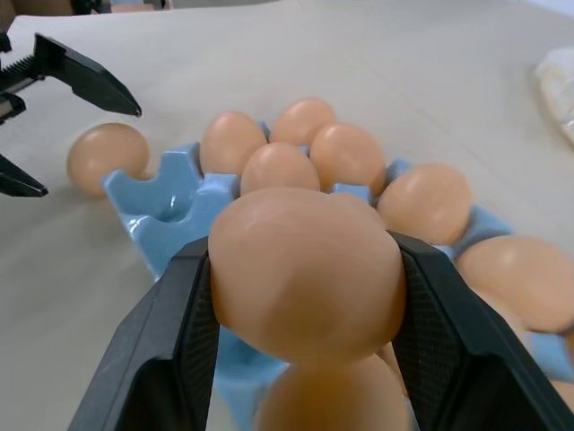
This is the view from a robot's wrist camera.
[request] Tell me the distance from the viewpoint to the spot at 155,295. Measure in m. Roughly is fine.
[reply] 0.07 metres
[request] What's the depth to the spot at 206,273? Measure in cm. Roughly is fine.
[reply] 8 centimetres
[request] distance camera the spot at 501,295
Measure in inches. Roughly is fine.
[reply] 6 inches
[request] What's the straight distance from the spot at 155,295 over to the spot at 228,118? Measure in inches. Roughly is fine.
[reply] 6 inches
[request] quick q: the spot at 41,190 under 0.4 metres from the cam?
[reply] Yes
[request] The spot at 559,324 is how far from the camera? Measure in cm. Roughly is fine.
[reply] 15 centimetres
